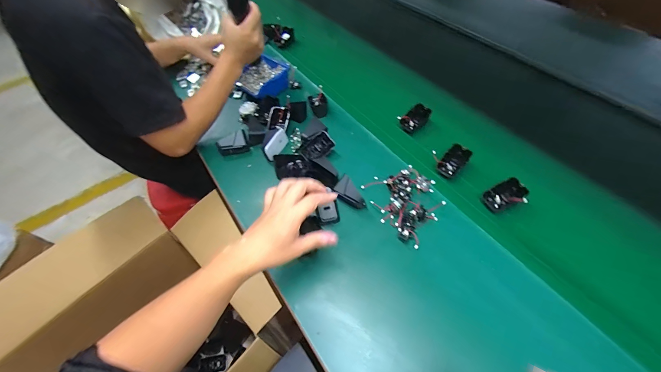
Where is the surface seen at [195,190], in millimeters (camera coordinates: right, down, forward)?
(-461, 14, 1001)

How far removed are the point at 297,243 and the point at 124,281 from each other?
0.455 meters

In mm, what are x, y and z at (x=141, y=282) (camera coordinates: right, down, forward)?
(-415, 213, 642)

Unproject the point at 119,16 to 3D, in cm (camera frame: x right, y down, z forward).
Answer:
(-37.9, -30.4, 52.5)

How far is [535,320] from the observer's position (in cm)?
46.0

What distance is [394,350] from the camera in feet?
1.658

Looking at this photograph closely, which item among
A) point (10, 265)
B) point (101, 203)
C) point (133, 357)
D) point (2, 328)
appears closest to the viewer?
point (133, 357)

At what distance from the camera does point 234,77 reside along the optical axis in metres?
0.638

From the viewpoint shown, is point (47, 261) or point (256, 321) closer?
point (256, 321)

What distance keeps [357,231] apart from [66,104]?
61.0cm

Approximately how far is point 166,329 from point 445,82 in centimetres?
71.7

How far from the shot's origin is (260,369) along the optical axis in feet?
1.907

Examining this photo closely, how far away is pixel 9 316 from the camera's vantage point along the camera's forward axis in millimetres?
616

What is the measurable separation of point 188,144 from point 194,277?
1.120 ft

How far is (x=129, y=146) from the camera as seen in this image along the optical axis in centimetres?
73.0

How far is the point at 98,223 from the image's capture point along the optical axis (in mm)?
689

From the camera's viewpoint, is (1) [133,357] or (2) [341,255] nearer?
(1) [133,357]

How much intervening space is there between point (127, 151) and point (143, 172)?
0.361 feet

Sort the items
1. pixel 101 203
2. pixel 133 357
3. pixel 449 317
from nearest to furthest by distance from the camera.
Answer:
1. pixel 133 357
2. pixel 449 317
3. pixel 101 203

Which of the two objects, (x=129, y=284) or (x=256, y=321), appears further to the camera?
(x=129, y=284)

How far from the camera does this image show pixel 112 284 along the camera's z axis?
619 millimetres

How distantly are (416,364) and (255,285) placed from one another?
1.025ft

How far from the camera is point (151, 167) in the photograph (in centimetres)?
83.6
